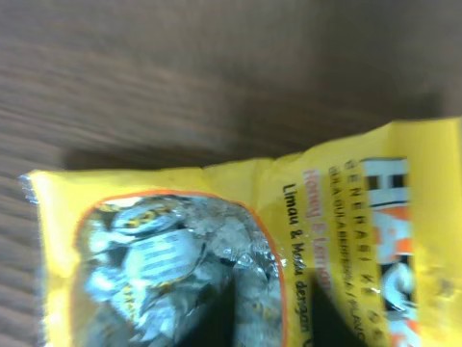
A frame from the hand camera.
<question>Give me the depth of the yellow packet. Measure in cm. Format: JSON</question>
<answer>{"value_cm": 9.2}</answer>
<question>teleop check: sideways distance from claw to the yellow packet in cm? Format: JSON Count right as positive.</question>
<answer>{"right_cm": 2.6}</answer>
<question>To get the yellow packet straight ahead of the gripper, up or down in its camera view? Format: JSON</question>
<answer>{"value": "up"}</answer>
